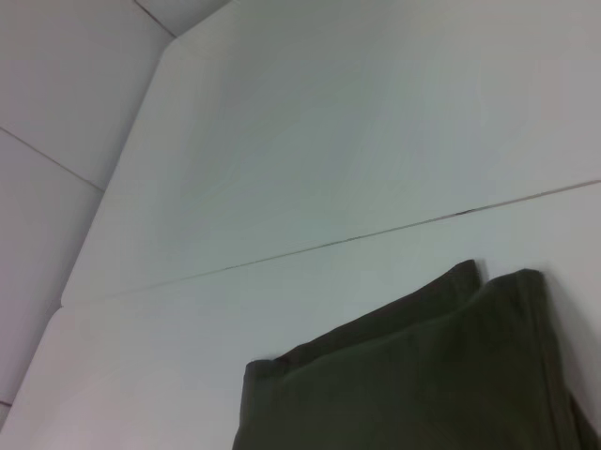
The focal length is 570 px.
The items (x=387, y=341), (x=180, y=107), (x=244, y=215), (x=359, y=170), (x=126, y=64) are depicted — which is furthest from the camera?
(x=126, y=64)

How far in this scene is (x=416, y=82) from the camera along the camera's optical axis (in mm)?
583

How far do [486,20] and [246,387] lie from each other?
42.1cm

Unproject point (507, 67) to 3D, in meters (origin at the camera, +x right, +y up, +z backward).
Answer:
(0.178, 0.141, -0.509)

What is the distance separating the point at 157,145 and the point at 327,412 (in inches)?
25.41

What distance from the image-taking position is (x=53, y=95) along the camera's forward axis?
1000 millimetres

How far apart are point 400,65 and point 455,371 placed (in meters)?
0.357

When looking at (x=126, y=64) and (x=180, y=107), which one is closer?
(x=180, y=107)

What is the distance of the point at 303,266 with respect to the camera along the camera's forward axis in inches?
21.88

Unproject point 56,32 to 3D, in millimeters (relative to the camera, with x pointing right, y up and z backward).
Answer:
(-444, 347, -1023)

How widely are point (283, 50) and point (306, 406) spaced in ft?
1.791

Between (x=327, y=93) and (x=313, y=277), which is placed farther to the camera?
(x=327, y=93)

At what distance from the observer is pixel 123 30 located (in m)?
1.126

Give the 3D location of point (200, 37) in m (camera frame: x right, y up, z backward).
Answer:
(-0.201, 0.361, -1.089)

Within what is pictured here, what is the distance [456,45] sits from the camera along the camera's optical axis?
57.2 centimetres

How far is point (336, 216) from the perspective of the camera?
561mm

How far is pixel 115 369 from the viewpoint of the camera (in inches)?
27.43

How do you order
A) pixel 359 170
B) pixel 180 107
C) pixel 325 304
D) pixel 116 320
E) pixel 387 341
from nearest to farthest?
pixel 387 341
pixel 325 304
pixel 359 170
pixel 116 320
pixel 180 107

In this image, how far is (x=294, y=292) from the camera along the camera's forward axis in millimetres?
545

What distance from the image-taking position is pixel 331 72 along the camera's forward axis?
708mm

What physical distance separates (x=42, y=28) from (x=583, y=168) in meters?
0.938

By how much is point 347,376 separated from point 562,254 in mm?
184

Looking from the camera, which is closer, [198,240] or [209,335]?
[209,335]
